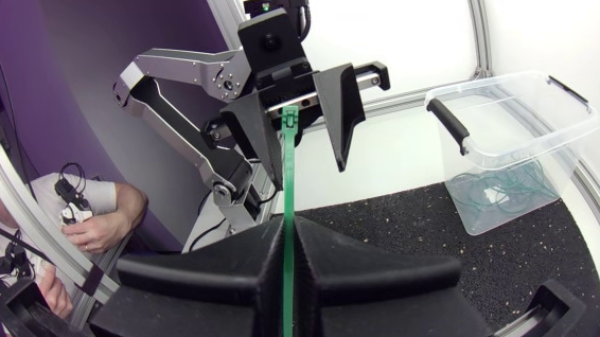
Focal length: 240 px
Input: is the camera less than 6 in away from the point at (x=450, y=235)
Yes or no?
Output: No
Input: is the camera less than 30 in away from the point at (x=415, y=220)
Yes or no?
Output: Yes
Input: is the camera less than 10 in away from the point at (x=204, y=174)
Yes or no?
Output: No
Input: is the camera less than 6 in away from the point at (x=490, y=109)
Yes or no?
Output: No
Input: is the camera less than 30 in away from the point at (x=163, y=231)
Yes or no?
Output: No
